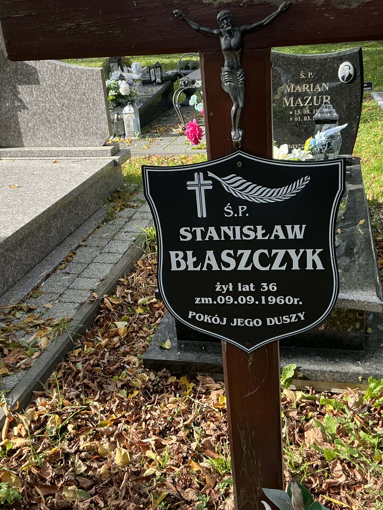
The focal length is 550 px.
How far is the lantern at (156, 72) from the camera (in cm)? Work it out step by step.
Edges: (157, 61), (158, 84)
Real size ≈ 33.0 cm
Size in the image = sqrt((158 - 157)^2 + (84 - 61)^2) = 23 px
Depth = focal length * real size / size in the image = 550 * 33.0 / 23 = 789.1 cm
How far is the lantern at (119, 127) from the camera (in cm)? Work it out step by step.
Edges: (118, 112), (119, 138)
Real size ≈ 26.1 cm
Size in the image = sqrt((119 - 118)^2 + (138 - 112)^2) = 26 px
Depth = focal length * real size / size in the image = 550 * 26.1 / 26 = 552.1 cm
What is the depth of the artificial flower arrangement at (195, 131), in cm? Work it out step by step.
Edges: (186, 124), (199, 143)
Real size ≈ 19.9 cm
Size in the image = sqrt((199 - 186)^2 + (143 - 124)^2) = 23 px
Depth = focal length * real size / size in the image = 550 * 19.9 / 23 = 475.9 cm
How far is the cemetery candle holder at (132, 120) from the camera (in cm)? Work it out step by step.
Edges: (128, 102), (133, 136)
Real size ≈ 34.4 cm
Size in the image = sqrt((133 - 128)^2 + (136 - 102)^2) = 34 px
Depth = focal length * real size / size in the image = 550 * 34.4 / 34 = 556.5 cm
